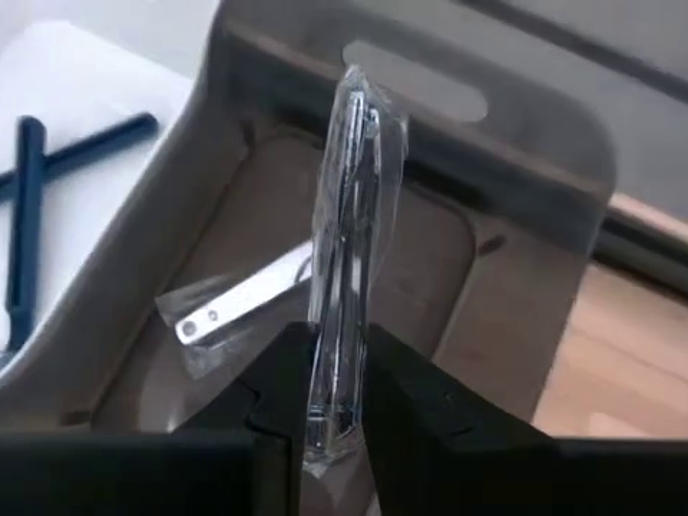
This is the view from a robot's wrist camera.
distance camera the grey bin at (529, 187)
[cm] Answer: 19.6
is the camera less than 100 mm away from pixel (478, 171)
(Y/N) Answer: N
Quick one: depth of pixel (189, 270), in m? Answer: 0.205
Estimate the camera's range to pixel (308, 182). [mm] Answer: 222
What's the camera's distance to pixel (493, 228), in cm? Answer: 22.2
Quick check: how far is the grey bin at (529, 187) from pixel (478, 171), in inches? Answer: 0.8
